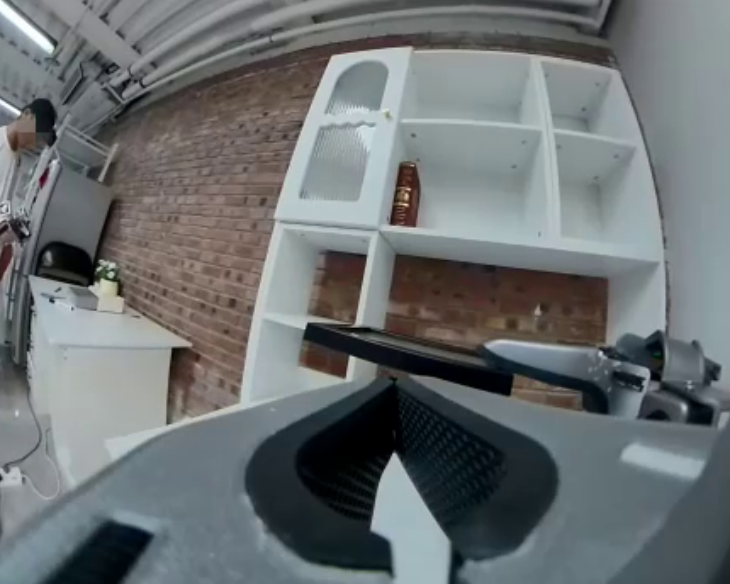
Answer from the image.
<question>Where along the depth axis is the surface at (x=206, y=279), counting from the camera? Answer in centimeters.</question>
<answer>115.2 centimeters</answer>
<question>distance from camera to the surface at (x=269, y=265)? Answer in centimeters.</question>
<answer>66.7 centimeters</answer>
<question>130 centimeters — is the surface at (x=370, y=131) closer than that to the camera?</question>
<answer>Yep</answer>
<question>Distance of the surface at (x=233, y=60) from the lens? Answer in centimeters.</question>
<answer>136.1 centimeters</answer>
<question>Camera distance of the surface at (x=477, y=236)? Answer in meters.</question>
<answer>0.509 meters</answer>
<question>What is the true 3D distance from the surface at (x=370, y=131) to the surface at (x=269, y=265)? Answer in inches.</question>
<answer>17.9 inches</answer>
